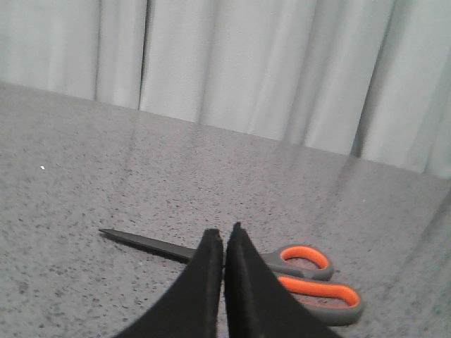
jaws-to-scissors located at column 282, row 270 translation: 0.045 metres right, then 0.104 metres down, then 0.120 metres forward
